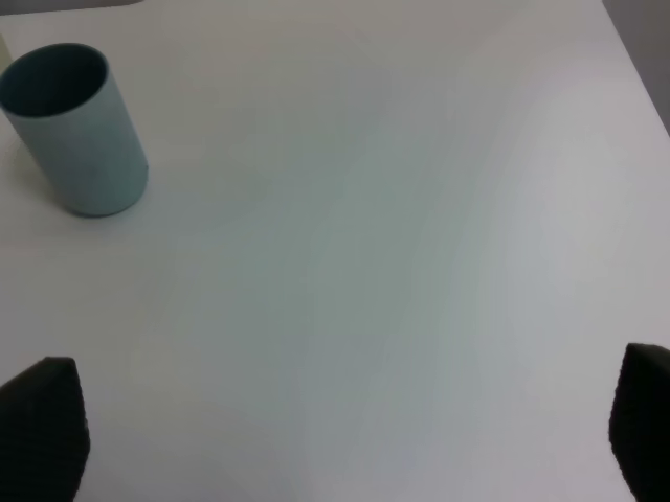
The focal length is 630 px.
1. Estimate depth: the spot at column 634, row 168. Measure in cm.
44.9
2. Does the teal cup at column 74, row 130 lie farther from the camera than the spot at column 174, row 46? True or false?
false
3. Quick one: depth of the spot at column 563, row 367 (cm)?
36.1
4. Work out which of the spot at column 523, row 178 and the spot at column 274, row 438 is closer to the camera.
spot at column 274, row 438
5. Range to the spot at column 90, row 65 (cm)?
40.8
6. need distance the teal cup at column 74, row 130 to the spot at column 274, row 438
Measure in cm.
21.4
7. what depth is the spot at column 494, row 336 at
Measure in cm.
37.5
